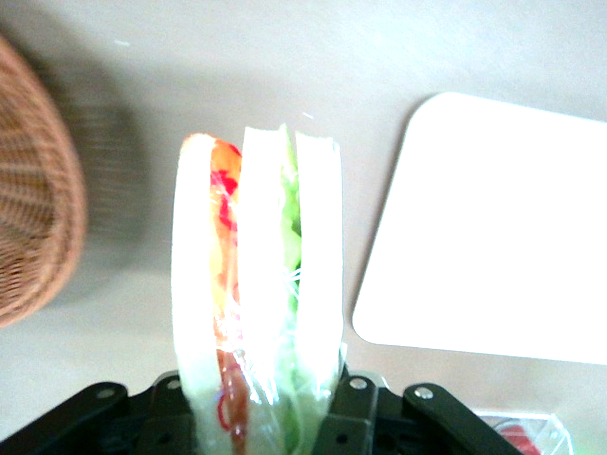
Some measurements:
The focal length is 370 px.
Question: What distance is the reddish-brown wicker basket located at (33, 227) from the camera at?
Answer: Roughly 32.0 cm.

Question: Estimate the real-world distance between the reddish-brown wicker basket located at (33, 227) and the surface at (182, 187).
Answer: Roughly 27.9 cm.

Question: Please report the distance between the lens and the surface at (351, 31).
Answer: Roughly 28.7 cm.

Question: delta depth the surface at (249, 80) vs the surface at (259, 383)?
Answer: Roughly 18.0 cm.

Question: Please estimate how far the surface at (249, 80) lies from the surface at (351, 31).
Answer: Roughly 8.8 cm.

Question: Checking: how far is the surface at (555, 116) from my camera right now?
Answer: Roughly 32.6 cm.

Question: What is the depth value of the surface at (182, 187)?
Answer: Roughly 12.2 cm.

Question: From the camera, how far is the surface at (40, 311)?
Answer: Roughly 37.7 cm.

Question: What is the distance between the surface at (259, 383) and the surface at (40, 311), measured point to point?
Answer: Roughly 36.9 cm.

